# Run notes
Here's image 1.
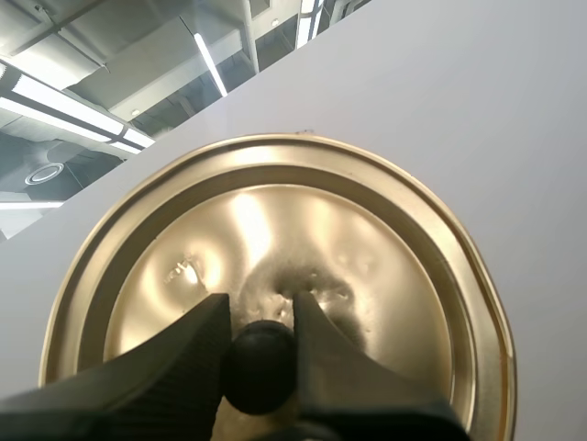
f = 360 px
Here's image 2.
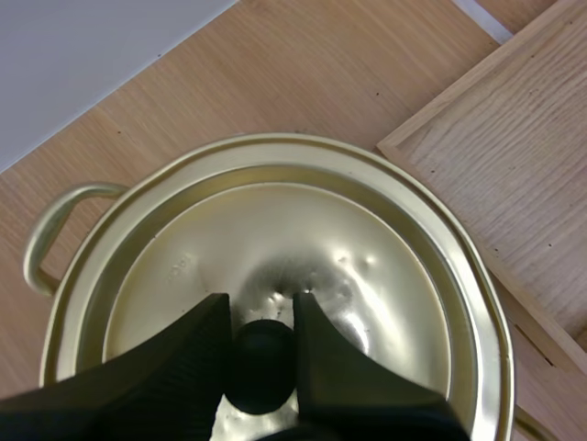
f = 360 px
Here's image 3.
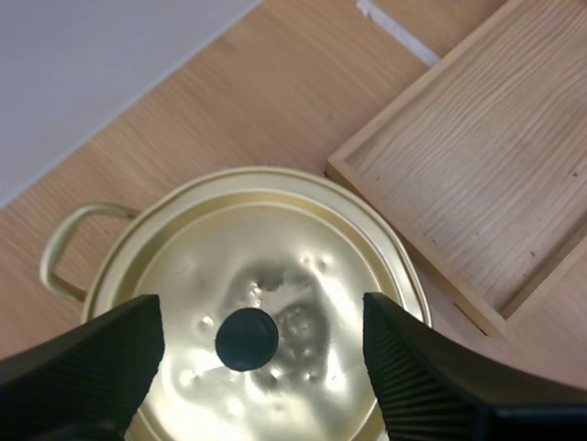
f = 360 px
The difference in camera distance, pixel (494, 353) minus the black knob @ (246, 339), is 0.091 m.
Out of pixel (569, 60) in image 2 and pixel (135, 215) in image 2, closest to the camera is pixel (135, 215) in image 2.
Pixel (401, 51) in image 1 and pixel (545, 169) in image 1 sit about 0.182 m from each other.
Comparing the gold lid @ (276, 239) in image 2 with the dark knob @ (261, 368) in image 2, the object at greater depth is the gold lid.
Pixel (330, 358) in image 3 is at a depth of 0.168 m.
